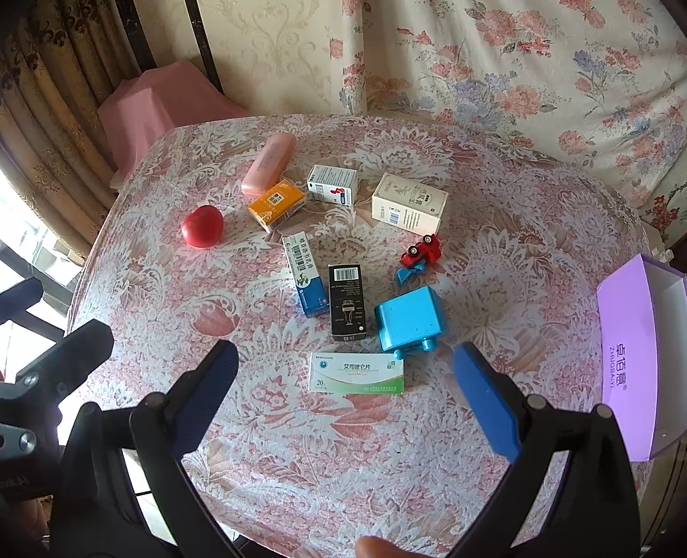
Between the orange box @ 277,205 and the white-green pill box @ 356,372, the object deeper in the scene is the orange box.
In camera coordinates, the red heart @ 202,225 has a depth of 356 millimeters.
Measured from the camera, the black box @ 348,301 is 306 millimeters away.
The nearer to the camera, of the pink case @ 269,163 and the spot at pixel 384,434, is the spot at pixel 384,434.
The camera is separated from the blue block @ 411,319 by 283 millimeters.
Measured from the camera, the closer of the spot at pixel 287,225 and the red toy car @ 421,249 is the red toy car @ 421,249.
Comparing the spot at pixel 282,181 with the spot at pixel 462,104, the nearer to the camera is the spot at pixel 282,181.
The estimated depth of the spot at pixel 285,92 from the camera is 755 millimeters.
